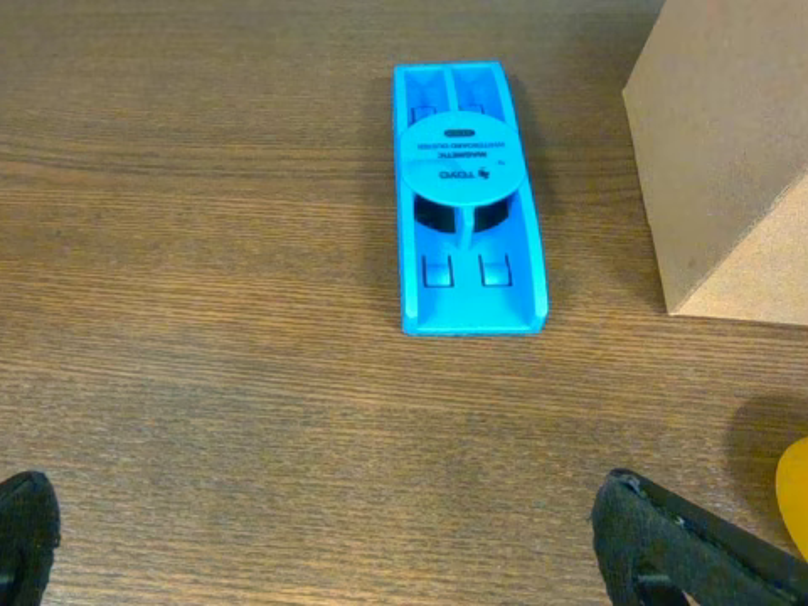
Prompt: Looking at the image, does the box near column 746, row 90 sit to the right of the end effector?
Response: Yes

Prompt: how far ahead of the gripper tips is the box near column 746, row 90 along its axis
I need it in cm.
Response: Approx. 11.4 cm

Prompt: As the gripper's camera sees it, which way, up or down, to aim at the box near column 746, row 90?
Response: Up

